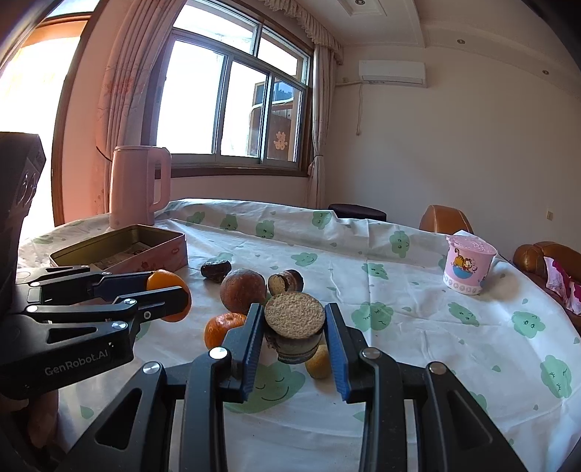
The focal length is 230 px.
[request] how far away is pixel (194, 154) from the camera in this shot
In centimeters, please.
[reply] 139 cm
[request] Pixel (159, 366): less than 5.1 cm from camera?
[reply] no
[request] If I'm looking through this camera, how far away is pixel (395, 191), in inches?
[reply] 90 in
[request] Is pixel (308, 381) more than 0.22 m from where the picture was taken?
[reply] no
